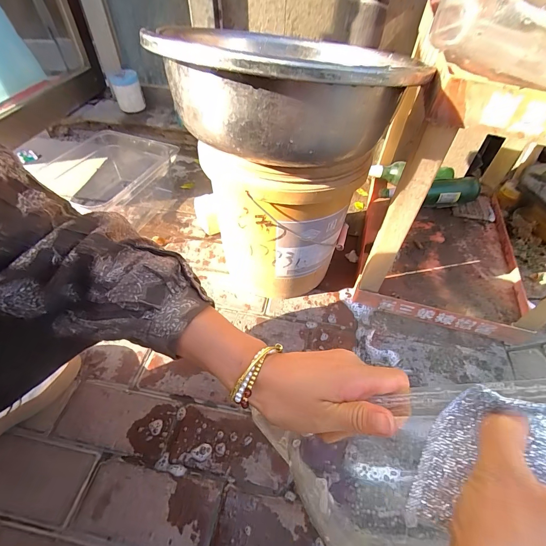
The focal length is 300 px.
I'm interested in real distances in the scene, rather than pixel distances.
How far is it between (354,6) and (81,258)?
0.81 metres

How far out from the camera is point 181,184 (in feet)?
3.21

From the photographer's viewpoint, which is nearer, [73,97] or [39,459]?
[39,459]

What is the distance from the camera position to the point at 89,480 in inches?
18.09

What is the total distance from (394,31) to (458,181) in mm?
424

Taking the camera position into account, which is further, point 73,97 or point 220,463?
point 73,97

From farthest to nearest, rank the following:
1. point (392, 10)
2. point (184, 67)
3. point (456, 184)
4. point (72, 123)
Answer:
point (72, 123), point (456, 184), point (392, 10), point (184, 67)

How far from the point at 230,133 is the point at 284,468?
49.1 centimetres

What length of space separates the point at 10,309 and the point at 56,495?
36.9cm

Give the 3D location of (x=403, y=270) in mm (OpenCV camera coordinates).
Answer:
(310, -5, 720)

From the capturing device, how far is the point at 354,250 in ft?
2.61

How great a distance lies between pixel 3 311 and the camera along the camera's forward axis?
0.834 feet

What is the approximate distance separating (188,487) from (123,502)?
0.09 m

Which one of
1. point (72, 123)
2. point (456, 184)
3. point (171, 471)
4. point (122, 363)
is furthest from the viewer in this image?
point (72, 123)

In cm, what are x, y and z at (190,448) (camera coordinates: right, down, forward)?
(-13.2, 28.2, 48.7)

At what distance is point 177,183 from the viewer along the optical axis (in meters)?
0.99

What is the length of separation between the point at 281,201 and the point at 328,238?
0.15 m

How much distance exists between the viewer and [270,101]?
324 mm

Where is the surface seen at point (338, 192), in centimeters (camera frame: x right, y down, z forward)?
(10.3, -12.6, 47.5)

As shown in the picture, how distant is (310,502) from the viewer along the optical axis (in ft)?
0.82

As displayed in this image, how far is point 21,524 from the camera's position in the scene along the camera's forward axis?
426 millimetres

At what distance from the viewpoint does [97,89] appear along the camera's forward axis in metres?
1.20

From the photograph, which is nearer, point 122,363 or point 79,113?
point 122,363
